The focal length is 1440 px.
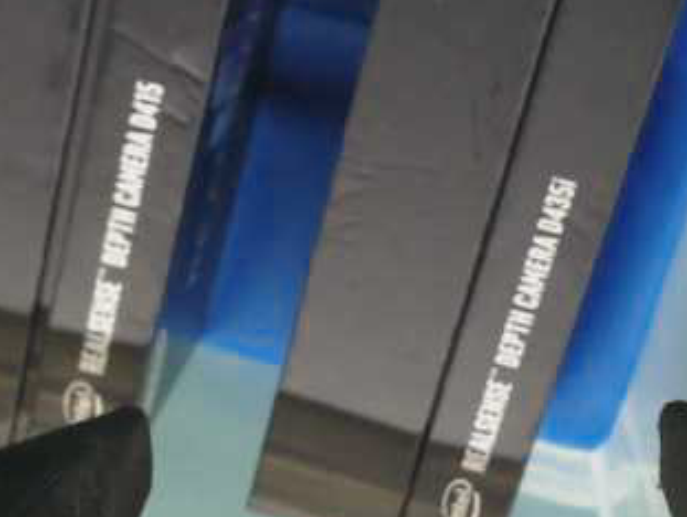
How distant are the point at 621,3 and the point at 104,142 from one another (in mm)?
98

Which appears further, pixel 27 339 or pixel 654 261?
pixel 654 261

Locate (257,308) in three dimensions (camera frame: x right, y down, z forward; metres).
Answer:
(-0.022, 0.013, 0.372)

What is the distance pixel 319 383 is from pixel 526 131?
0.207ft

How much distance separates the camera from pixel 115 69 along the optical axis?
0.885ft

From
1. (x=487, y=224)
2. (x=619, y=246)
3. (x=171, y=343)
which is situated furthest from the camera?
(x=619, y=246)

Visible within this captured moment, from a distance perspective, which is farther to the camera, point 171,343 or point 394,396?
point 171,343

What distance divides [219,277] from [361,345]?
0.098m

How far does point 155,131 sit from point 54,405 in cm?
6.0

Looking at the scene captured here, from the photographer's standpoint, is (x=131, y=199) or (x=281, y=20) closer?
(x=131, y=199)

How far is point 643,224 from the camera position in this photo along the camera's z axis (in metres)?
0.354

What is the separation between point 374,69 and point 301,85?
0.095m

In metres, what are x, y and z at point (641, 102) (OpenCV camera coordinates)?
(0.054, -0.028, 0.259)

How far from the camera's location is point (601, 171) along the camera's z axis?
0.263 m

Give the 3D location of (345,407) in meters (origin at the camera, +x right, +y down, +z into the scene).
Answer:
(0.000, 0.029, 0.281)

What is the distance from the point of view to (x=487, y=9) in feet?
0.849

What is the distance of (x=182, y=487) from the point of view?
312mm

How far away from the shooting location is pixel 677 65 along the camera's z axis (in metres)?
0.341

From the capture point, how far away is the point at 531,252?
269 millimetres

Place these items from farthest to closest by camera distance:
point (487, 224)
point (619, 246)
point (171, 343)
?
point (619, 246)
point (171, 343)
point (487, 224)

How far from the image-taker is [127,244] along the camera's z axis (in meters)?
0.278

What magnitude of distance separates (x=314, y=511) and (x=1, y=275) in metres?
0.077

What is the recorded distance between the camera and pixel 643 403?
356mm
